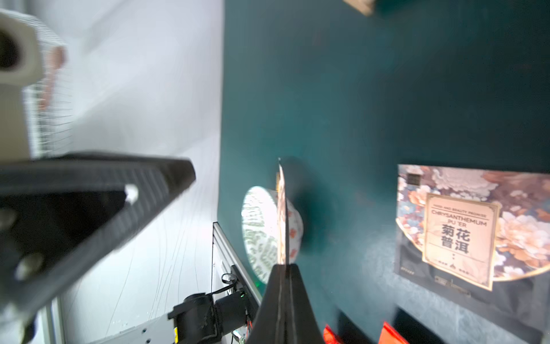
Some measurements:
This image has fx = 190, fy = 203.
i need the depth for pixel x=288, y=296
[cm] Reply in plain English. Around 6.6 centimeters.
What is the distance between the camera and pixel x=407, y=21? [cm] Reply in plain English. Somewhere near 16.3 centimeters.
What distance separates pixel x=503, y=180 from pixel x=232, y=218? [cm] Reply in plain English. Approximately 47.2 centimeters.
